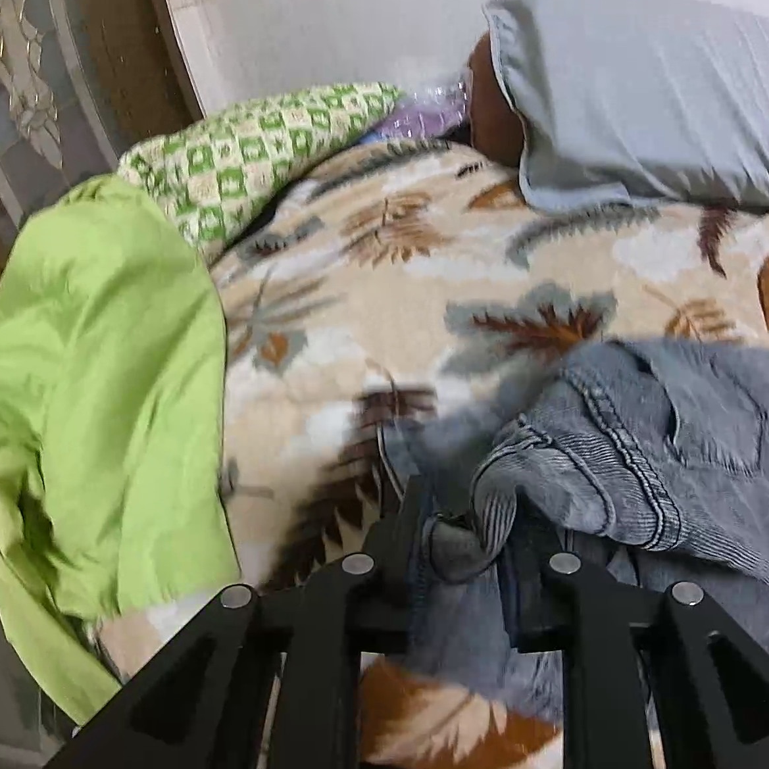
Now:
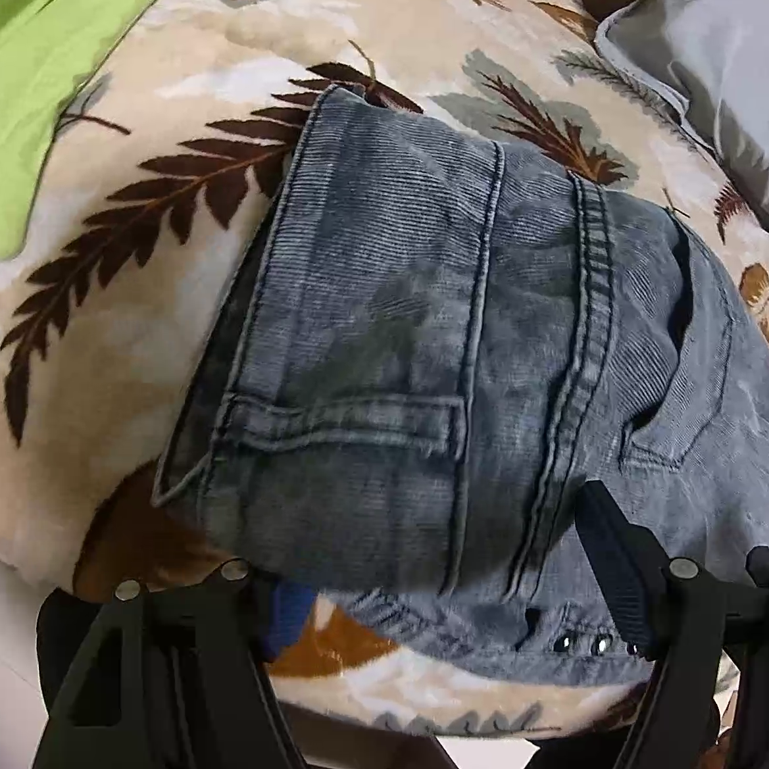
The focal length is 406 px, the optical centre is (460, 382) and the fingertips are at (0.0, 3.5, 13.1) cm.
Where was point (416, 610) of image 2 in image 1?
[557, 693]
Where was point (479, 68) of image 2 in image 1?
[457, 320]
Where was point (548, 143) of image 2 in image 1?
[533, 338]
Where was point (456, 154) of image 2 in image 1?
[470, 433]
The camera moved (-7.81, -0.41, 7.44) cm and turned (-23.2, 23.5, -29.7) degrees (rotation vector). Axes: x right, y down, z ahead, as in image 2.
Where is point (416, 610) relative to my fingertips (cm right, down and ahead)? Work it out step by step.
Match in image 1: (557, 693)
Lens distortion: too large to triangulate
Depth: about 12.7 cm
Right of the camera: about -1.5 cm
Down from the camera: about 8.1 cm
From the fingertips = (right, down, depth) - fingertips = (-1.5, 8.1, 12.7) - (0.0, 3.5, 13.1) = (-1.5, 4.6, -0.4) cm
If I closed now, would that point be between the fingertips? no
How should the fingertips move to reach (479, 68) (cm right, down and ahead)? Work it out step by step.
Match in image 1: (457, 320)
Lens distortion: significant, but it mostly cancels in the depth
Without the rotation = (457, 320) rotated by (23.2, -23.5, 29.7) degrees = (362, 81)
Disparity in x = 362 - 479 = -117 px
Pixels from centre = 362 - 460 = -98 px
Depth = (focal length * move right - pixels from centre * move ahead) / disparity = (406 * (-7.81) - (-98) * 7.44) / (-117) = (-3170.86 - (-729.12)) / (-117) = -2441.74 / (-117) = 20.9 cm
Right of the camera: about 1.3 cm
Down from the camera: about -20.8 cm
From the fingertips = (right, down, depth) - fingertips = (1.3, -20.8, 20.9) - (0.0, 3.5, 13.1) = (1.3, -24.3, 7.8) cm
If I closed now, would that point be between the fingertips? no
